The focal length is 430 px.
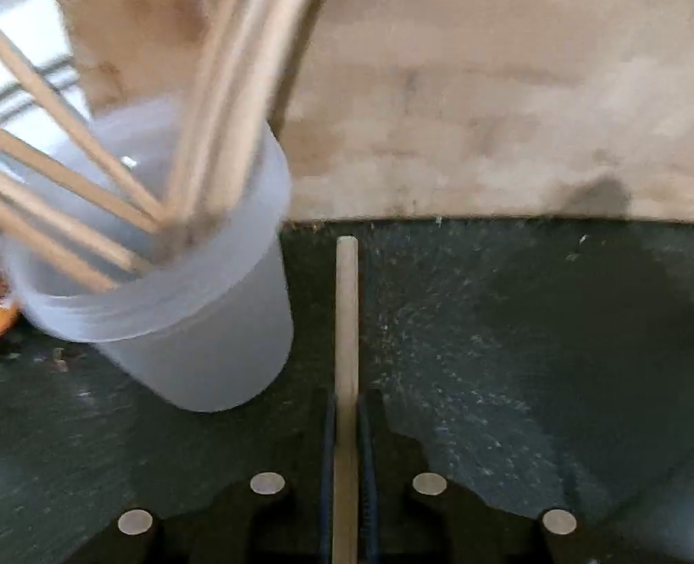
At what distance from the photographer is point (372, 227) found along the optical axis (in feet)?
0.76

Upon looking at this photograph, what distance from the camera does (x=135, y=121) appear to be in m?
0.14

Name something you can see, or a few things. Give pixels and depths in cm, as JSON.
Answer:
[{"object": "counter", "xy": [550, 349], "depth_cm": 18.6}, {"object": "wooden chopstick", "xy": [346, 328], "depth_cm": 13.5}, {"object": "frosted plastic cup", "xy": [177, 314], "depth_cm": 9.9}, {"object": "large wooden cutting board", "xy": [516, 38], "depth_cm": 15.6}]

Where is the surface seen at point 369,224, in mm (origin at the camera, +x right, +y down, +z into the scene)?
(12, -32, 232)

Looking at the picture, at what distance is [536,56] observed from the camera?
161 mm

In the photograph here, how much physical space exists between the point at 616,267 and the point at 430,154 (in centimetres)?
12.9

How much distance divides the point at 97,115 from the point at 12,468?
7.28 inches

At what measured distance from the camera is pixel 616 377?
0.18m

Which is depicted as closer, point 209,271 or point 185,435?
point 209,271

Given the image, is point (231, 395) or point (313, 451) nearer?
point (313, 451)

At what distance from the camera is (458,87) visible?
17.5cm

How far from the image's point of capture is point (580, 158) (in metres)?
0.20

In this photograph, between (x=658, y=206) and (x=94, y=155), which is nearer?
(x=94, y=155)

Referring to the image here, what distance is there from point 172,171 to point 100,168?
2.7 cm

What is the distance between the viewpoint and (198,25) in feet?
0.49

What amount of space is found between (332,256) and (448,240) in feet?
0.21

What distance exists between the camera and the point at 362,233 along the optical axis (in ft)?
0.75

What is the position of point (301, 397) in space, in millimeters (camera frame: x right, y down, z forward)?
(-19, 50, 179)
